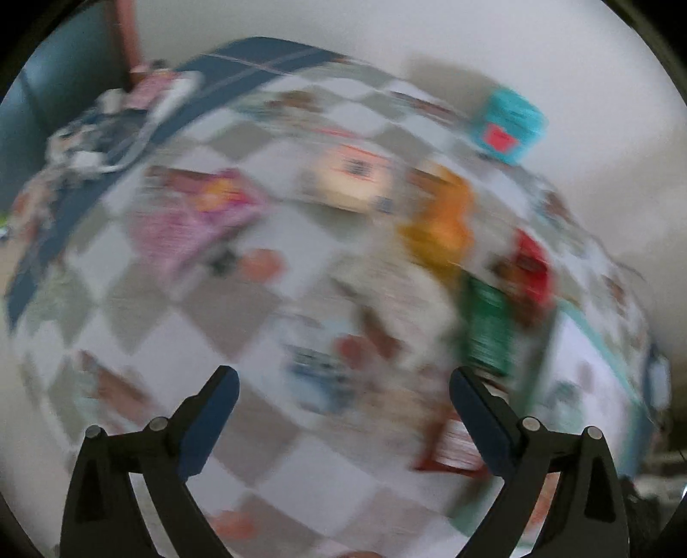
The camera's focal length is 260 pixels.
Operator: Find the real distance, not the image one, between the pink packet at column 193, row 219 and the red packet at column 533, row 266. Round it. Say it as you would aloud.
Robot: ten inches
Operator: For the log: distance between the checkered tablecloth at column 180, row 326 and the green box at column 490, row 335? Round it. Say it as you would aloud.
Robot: nine inches
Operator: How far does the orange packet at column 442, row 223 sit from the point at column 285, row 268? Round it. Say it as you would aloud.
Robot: five inches
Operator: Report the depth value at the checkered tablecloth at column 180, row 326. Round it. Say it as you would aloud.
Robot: seven inches
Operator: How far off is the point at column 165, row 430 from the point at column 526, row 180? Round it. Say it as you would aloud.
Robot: seventeen inches
